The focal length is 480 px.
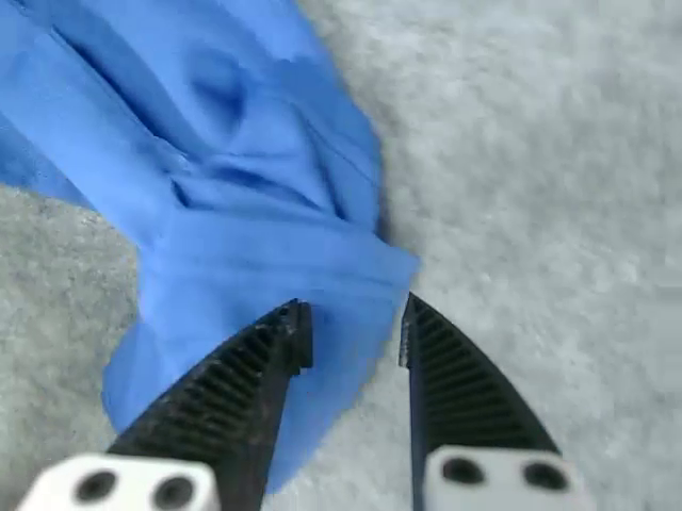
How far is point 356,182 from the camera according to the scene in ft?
0.551

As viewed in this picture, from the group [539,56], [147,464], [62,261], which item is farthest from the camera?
[62,261]

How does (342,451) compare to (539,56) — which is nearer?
(539,56)

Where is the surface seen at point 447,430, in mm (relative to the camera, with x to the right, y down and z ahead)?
(20, 33, 87)

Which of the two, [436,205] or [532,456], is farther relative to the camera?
[436,205]

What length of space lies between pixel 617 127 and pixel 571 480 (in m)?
0.126

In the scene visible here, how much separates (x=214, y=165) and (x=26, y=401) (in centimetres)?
15.7

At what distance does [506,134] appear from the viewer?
163mm

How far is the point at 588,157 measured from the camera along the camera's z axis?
163 mm

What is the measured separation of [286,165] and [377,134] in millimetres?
33

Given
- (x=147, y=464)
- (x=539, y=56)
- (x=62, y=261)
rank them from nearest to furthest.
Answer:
(x=147, y=464) → (x=539, y=56) → (x=62, y=261)

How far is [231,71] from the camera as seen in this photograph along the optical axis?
16.3cm

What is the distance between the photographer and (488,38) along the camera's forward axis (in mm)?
153

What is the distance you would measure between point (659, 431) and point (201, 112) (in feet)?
0.711

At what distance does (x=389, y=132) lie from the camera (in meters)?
0.166

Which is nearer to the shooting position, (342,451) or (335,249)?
(335,249)

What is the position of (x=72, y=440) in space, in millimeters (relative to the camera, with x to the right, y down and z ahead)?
(-123, 91, 229)

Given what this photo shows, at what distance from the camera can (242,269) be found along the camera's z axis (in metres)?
0.155

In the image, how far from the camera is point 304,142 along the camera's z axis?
0.529 feet

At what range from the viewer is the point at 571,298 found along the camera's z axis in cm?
18.1

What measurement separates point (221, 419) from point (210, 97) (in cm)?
11.0

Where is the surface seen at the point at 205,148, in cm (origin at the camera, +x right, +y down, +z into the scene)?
(-4.3, -3.3, 16.0)
